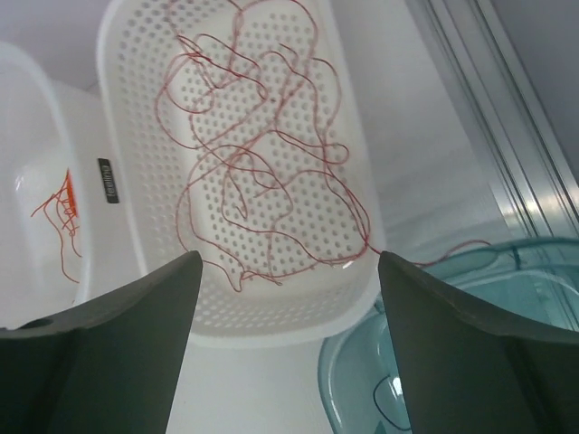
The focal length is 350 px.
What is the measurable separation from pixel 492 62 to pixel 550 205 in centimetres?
12.5

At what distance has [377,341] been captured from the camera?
34.1 cm

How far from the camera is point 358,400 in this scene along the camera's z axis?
0.306m

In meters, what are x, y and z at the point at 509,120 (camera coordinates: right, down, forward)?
(0.178, -0.082, 0.284)

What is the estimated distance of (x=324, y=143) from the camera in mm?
350

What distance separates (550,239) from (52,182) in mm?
600

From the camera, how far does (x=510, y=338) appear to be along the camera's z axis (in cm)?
6.1

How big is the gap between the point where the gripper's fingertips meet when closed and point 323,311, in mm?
168

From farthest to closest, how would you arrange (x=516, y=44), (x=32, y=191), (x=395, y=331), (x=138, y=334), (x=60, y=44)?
(x=32, y=191) → (x=60, y=44) → (x=516, y=44) → (x=395, y=331) → (x=138, y=334)

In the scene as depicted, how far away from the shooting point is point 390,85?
324 mm

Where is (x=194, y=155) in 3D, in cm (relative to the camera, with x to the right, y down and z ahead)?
(-11.2, -7.7, 41.1)

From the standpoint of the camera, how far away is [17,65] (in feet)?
1.028

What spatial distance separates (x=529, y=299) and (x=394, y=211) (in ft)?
0.440

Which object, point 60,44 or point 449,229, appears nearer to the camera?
point 449,229

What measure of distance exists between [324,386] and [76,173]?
27.8 centimetres

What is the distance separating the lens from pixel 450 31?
30.2cm

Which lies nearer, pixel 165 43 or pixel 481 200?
pixel 481 200

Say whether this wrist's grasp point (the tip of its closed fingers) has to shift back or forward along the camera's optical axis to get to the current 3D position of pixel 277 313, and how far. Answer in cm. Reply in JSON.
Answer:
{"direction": "forward", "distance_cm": 19.5}

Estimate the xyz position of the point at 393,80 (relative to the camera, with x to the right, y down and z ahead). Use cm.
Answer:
(9.5, -12.9, 32.2)

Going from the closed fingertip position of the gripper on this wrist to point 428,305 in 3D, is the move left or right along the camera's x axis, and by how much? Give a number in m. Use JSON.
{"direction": "right", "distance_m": 0.039}

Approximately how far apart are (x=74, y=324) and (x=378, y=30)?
1.133 ft

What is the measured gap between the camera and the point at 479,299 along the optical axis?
0.090 meters

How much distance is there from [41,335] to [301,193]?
31.7 centimetres

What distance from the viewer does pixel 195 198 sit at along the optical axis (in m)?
0.412

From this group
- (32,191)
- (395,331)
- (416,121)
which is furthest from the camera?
(32,191)

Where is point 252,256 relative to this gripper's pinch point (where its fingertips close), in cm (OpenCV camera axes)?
(-4.1, 2.1, 24.8)

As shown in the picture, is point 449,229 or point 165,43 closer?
point 449,229
